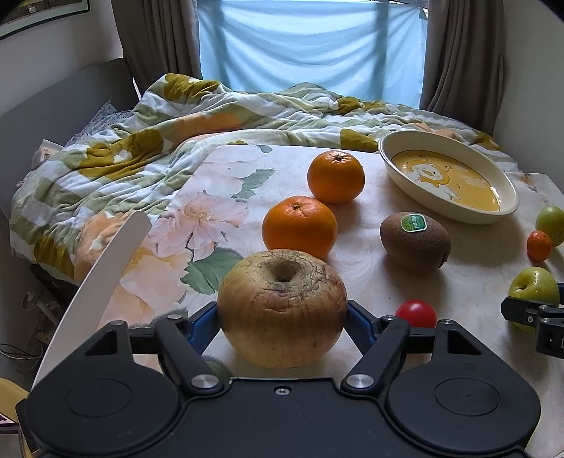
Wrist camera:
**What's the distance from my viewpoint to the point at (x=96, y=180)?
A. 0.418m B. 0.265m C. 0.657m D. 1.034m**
C

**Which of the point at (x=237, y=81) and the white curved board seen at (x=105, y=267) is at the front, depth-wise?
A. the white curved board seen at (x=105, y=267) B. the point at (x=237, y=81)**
A

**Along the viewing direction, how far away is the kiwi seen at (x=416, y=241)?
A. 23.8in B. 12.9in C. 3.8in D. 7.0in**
D

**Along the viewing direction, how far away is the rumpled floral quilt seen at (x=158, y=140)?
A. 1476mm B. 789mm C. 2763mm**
B

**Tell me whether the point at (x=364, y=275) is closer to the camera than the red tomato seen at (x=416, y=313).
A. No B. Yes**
A

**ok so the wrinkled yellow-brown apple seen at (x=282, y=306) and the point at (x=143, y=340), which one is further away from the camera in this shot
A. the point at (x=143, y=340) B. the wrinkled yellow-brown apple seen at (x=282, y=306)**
B

